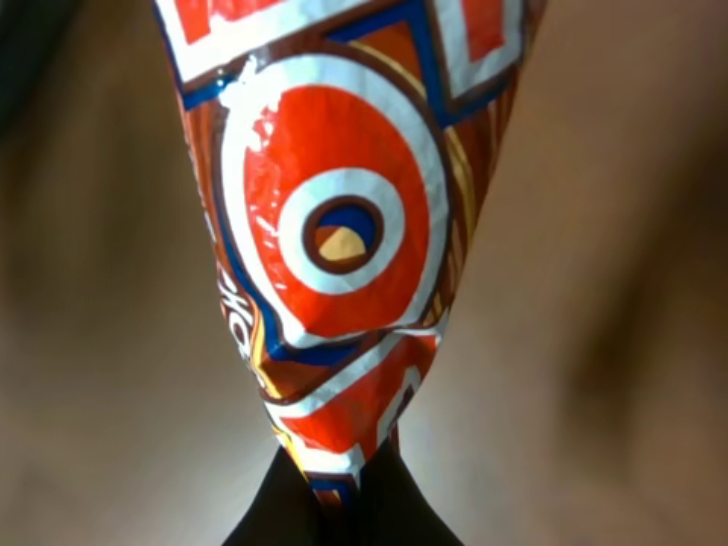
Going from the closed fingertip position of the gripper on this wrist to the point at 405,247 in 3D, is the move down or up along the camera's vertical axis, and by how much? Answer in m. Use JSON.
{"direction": "up", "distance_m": 0.037}

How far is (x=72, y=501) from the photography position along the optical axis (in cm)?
27.8

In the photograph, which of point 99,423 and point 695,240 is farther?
point 99,423

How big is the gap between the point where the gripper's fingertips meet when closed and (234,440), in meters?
0.166

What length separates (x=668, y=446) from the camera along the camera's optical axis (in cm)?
17.8

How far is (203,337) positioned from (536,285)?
16.5cm

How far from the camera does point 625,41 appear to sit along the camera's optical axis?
19.8 cm

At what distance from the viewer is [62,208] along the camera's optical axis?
30.9 centimetres

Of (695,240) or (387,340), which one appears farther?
(695,240)

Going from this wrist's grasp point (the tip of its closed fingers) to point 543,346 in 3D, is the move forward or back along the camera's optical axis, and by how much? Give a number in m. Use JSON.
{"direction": "forward", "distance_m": 0.102}

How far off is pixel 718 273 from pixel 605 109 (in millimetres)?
72

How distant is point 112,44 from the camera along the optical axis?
310mm

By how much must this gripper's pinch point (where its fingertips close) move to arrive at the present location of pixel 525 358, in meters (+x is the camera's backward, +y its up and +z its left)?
(-0.103, 0.001, -0.071)

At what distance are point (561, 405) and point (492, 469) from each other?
3.7 centimetres

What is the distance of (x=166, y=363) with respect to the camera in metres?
0.264

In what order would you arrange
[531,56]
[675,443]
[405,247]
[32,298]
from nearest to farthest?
1. [405,247]
2. [675,443]
3. [531,56]
4. [32,298]

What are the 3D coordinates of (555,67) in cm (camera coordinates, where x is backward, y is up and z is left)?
(-20.6, 8.4, -7.8)

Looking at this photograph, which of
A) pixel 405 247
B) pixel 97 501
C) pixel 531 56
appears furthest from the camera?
pixel 97 501

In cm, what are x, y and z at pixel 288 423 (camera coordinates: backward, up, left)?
(-6.4, -2.0, 1.0)

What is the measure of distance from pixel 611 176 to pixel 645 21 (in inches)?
2.42

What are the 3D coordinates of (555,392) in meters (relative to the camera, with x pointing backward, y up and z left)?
(-0.193, -0.045, -0.072)

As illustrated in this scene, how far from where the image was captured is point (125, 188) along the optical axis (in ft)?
0.951

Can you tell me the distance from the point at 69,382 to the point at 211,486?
12.2 centimetres

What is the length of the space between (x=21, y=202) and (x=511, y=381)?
1.111 ft

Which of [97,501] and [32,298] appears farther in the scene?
[32,298]

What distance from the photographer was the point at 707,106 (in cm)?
18.6

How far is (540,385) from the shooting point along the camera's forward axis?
19.5 centimetres
